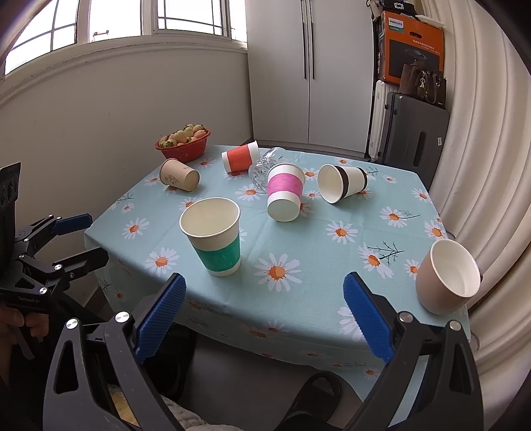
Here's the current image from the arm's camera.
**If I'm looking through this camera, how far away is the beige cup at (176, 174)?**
431 millimeters

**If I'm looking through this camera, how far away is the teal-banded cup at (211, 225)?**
272 millimeters

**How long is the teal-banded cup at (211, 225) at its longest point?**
103 millimeters

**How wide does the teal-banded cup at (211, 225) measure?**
62 millimeters

